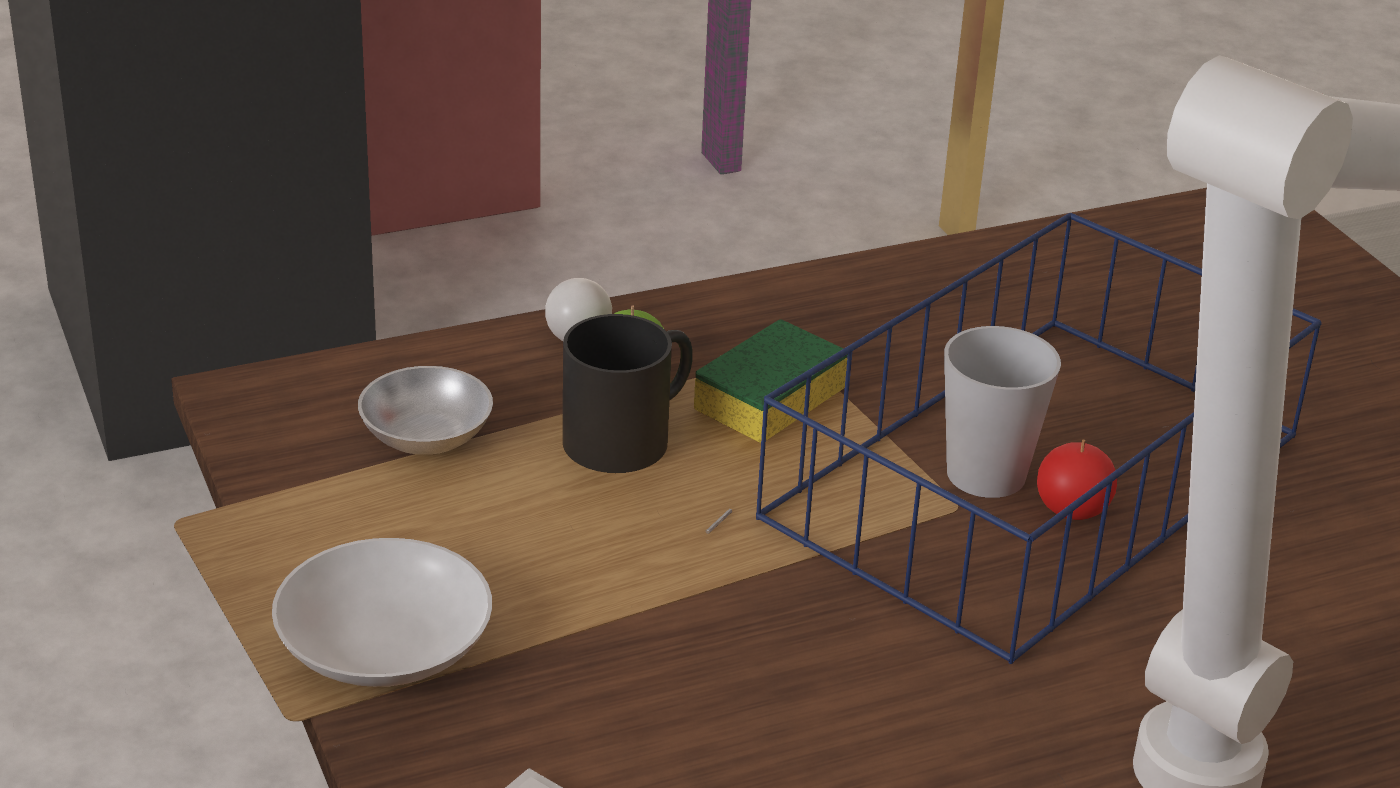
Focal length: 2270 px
[request] What's the distance to the point at x=773, y=523 from the camera position?
[reply] roughly 1.72 meters
[request] What's the distance to the bowl at x=382, y=611 from the camera position?
[reply] roughly 1.62 meters
[request] What's the distance to the cup at x=995, y=414 from the camera position?
[reply] roughly 1.71 meters
